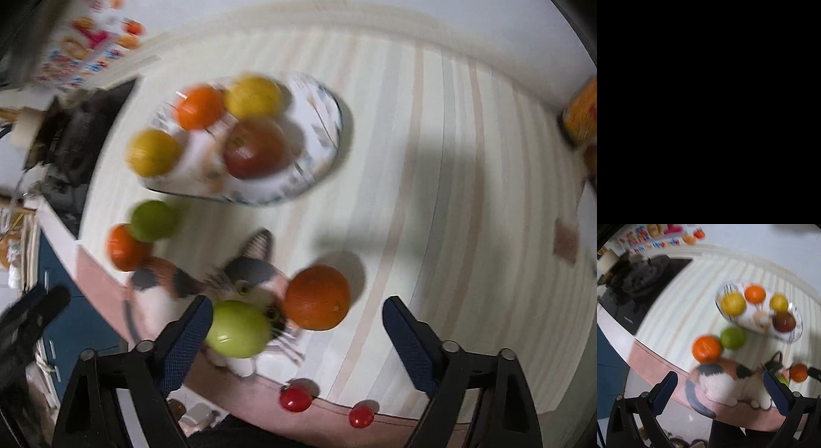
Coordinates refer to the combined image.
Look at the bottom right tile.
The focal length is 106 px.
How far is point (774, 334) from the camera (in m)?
0.259
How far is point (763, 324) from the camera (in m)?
0.273
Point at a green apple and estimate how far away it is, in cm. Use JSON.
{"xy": [732, 338], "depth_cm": 21.8}
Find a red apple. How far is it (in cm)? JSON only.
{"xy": [785, 321], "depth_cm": 22.1}
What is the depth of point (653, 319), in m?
0.282
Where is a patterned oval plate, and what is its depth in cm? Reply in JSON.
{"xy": [795, 334], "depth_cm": 25.6}
